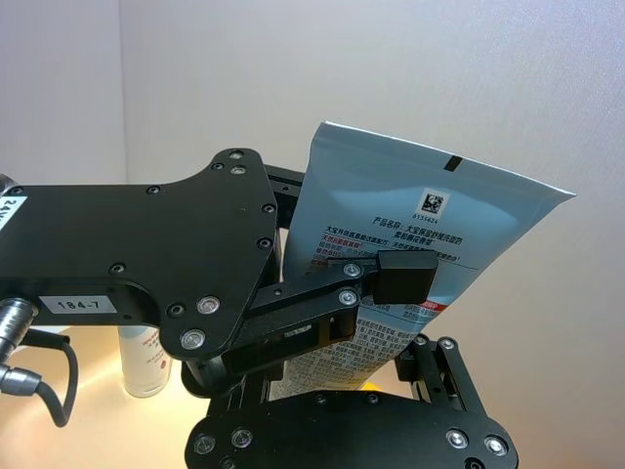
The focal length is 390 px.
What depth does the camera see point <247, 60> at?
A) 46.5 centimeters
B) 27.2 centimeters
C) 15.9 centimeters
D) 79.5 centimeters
A
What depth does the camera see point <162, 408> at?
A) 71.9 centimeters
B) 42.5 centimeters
B
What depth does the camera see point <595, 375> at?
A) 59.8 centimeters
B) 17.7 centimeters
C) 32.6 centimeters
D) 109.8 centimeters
C
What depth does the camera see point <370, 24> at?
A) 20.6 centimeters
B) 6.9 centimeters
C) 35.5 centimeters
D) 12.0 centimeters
C
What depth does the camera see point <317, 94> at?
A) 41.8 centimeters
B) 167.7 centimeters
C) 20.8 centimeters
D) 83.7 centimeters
A
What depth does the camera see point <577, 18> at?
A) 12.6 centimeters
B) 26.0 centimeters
B
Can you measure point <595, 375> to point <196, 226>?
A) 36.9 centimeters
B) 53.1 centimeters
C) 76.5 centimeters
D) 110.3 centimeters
A
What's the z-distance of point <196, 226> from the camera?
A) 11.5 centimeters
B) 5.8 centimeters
A
